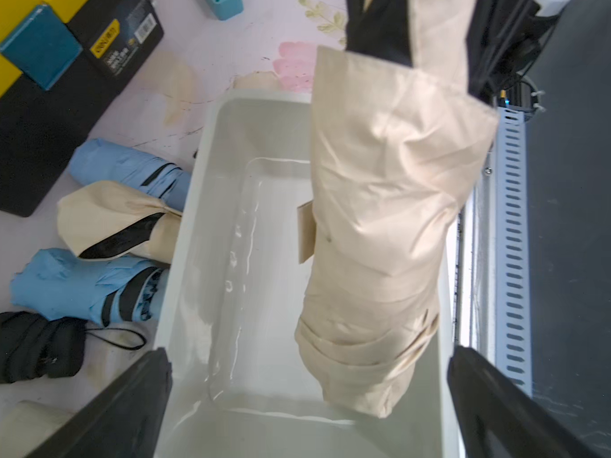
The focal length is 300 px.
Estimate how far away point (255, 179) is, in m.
0.417
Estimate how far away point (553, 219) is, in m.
0.393
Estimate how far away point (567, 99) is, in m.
0.452
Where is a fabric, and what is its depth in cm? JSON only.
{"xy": [403, 132], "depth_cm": 8.4}
